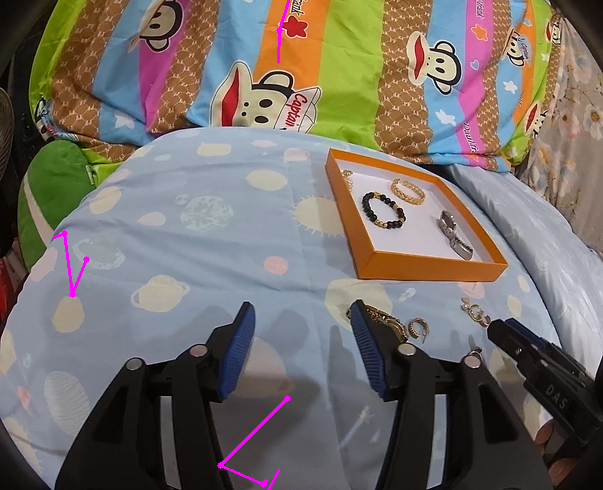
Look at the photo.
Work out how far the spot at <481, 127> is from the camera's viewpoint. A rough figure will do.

500 mm

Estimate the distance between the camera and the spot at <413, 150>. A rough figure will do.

453 mm

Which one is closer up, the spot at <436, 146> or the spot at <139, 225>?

The spot at <139, 225>

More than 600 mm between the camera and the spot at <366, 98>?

No

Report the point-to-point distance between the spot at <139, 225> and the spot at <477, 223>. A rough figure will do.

407 mm

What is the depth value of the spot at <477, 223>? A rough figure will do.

258 mm

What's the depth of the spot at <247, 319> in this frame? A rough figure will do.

102 mm

